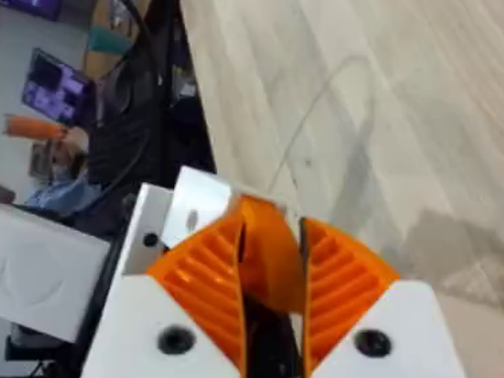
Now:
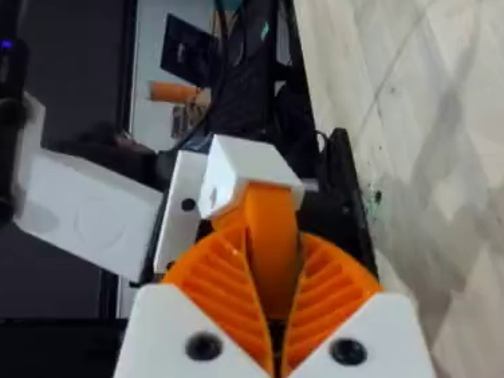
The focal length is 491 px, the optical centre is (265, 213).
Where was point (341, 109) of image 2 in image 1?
[249, 172]
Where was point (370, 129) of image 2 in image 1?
[280, 191]
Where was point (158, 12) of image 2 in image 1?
[21, 44]
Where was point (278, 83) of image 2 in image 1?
[169, 135]
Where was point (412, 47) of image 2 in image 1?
[326, 124]
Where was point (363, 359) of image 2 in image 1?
on the gripper
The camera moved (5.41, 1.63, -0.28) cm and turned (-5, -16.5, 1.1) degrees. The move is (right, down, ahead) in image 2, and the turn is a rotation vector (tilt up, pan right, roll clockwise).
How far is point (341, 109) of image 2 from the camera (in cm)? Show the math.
In image 1: (249, 172)
Lens distortion: small
Without the rotation = (249, 172) rotated by (5, 16.5, -1.1) degrees = (393, 125)
Shift in x = 393 - 341 = 52 px
Pixels from centre = 393 - 265 = 128 px
Depth = (focal length * move right - pixels from centre * move ahead) / shift = (491 * 5.41 - 128 * (-0.28)) / 52 = (2656.31 - (-35.84)) / 52 = 2692.15 / 52 = 51.8 cm
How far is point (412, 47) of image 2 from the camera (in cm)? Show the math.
In image 1: (326, 124)
Lens distortion: small
Without the rotation = (326, 124) rotated by (5, 16.5, -1.1) degrees = (480, 66)
Shift in x = 480 - 412 = 68 px
Pixels from centre = 480 - 265 = 215 px
Depth = (focal length * move right - pixels from centre * move ahead) / shift = (491 * 5.41 - 215 * (-0.28)) / 68 = (2656.31 - (-60.2)) / 68 = 2716.51 / 68 = 39.9 cm
